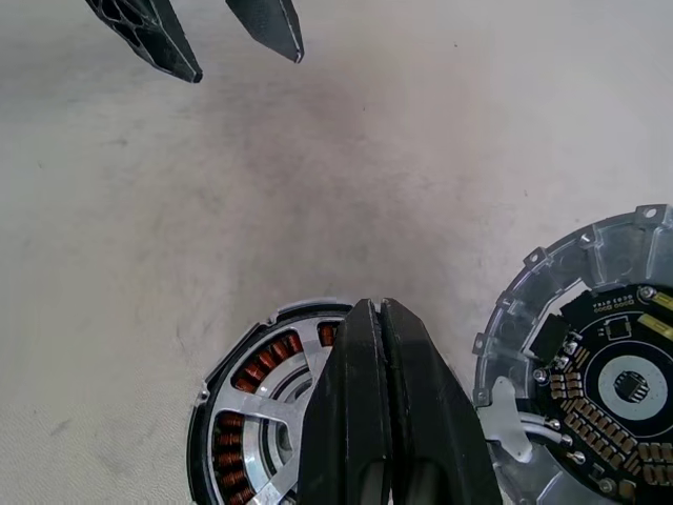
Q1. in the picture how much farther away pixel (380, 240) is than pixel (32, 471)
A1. That's about 5.9cm.

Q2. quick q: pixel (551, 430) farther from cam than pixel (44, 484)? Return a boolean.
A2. False

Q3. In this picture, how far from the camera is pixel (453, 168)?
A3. 23.1cm or so.

